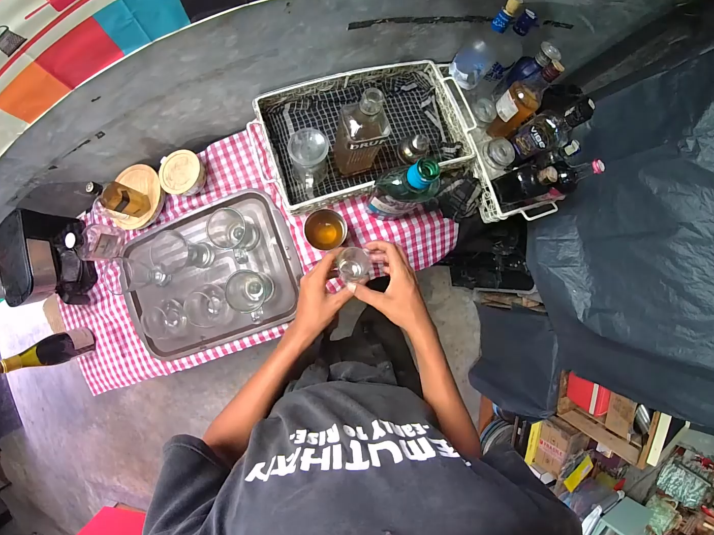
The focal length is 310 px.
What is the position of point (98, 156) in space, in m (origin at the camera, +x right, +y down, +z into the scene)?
(-0.529, -0.238, 0.452)

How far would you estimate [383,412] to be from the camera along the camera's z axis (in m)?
0.33

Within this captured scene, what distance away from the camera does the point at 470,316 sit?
1.48 meters

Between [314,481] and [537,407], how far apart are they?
1.06 metres

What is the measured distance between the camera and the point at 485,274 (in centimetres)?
106.4

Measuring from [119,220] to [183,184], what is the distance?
0.638 ft

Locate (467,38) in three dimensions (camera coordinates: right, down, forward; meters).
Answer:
(0.257, -0.503, 0.523)

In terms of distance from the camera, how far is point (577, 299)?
0.69 meters

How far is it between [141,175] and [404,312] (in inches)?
25.37

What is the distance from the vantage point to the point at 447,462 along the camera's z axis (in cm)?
23.0

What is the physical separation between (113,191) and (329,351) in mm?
532

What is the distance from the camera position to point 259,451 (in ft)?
0.94

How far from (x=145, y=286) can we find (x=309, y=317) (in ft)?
1.46

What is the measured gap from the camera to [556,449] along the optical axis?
2.767 feet

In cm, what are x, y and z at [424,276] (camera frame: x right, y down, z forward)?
(31.0, 4.2, 141.8)

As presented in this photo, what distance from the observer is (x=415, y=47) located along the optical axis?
0.54 m

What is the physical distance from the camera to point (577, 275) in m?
0.70

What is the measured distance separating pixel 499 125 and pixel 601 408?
89.1 cm
